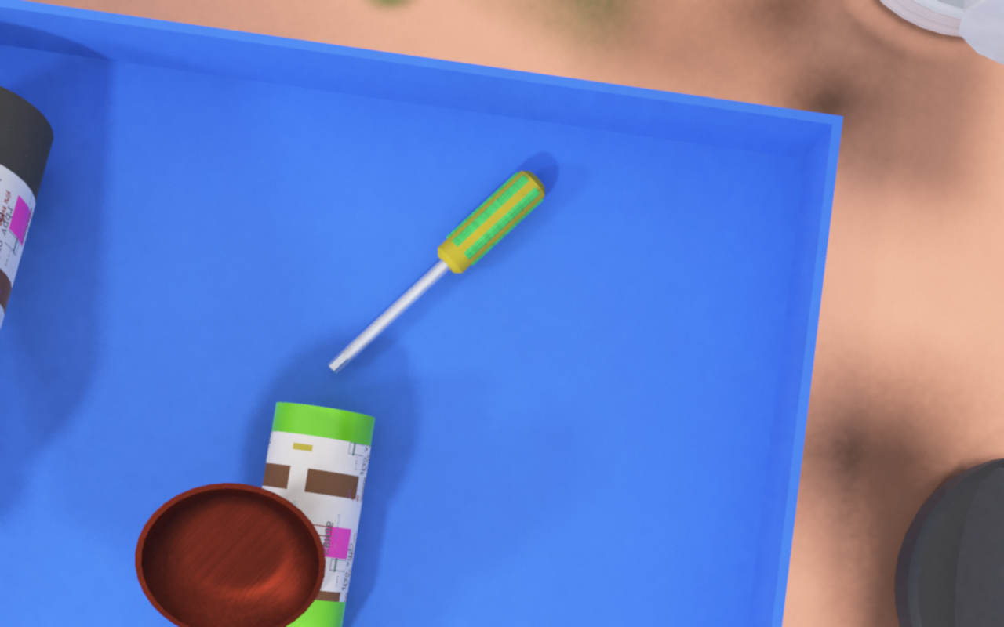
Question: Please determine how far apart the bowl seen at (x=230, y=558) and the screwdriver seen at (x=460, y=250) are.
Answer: roughly 199 millimetres

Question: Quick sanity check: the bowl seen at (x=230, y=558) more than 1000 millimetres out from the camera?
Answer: no

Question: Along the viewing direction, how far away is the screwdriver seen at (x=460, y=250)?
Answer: roughly 812 millimetres

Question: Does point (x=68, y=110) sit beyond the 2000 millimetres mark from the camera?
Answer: no

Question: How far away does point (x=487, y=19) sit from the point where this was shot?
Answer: roughly 853 millimetres

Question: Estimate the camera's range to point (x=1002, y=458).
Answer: roughly 817 millimetres

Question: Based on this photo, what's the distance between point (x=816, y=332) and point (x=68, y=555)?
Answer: roughly 405 millimetres

